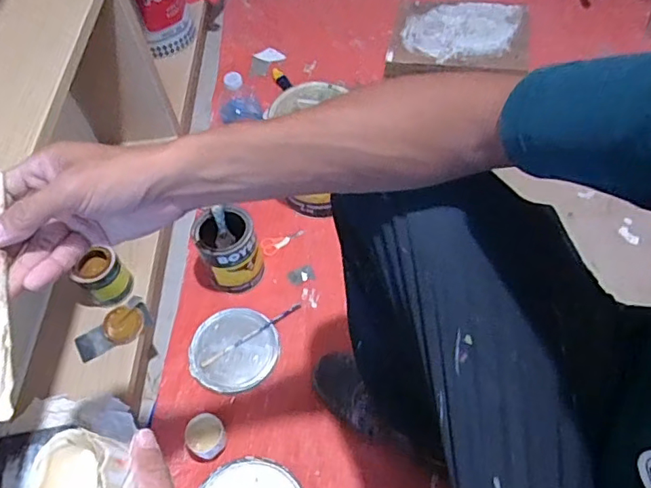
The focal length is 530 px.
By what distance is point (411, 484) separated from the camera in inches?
29.13

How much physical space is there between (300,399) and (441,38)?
0.692 metres

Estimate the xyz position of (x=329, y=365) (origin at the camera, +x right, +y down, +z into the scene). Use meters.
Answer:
(0.005, 0.190, 0.820)

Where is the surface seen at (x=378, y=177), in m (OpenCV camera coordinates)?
(0.040, -0.050, 0.401)

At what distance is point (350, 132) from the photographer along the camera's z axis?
0.381 metres

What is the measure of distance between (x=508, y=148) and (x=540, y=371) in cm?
18.0

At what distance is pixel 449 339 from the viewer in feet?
1.326

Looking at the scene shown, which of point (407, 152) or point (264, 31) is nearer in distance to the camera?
point (407, 152)

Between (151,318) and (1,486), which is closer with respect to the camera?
(1,486)

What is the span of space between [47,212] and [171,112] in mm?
738

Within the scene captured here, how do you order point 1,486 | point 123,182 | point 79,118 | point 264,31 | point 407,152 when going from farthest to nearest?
point 264,31 → point 79,118 → point 1,486 → point 407,152 → point 123,182

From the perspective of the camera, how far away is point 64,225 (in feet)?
1.211

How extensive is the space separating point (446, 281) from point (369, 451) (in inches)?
17.49

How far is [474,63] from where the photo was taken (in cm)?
94.6

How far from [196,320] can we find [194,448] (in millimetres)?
232

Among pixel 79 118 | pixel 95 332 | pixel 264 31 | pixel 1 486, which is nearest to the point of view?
pixel 1 486

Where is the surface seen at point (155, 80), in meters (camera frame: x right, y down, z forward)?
(-0.315, -0.302, 0.961)

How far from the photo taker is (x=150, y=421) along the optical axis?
2.706 feet

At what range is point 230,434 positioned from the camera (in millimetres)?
796

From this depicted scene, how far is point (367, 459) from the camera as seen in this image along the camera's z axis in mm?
765

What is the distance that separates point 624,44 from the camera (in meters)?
1.505

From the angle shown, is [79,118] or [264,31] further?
[264,31]

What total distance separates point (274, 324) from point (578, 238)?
541 mm
